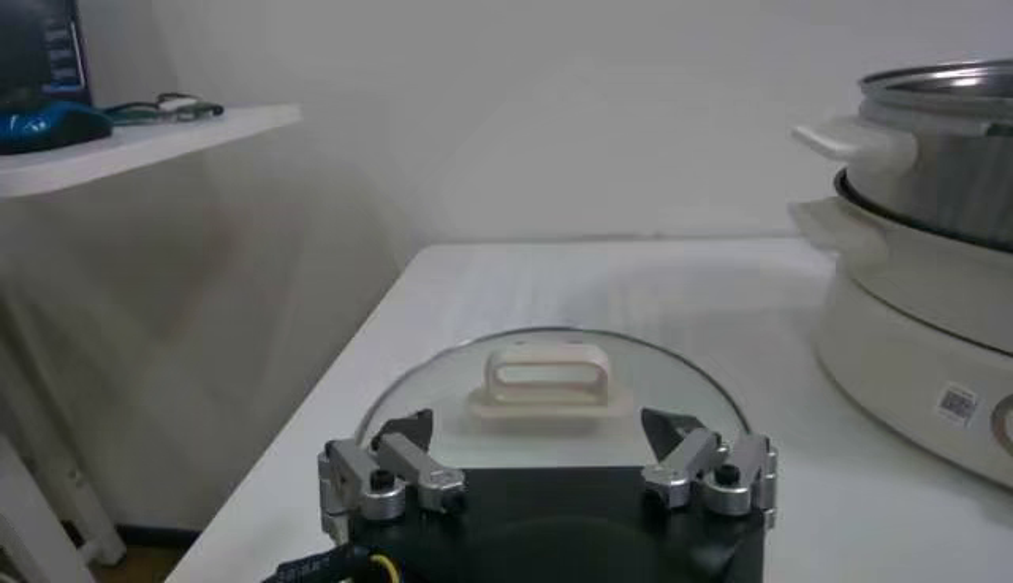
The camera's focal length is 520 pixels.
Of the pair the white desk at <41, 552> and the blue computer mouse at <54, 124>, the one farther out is the white desk.
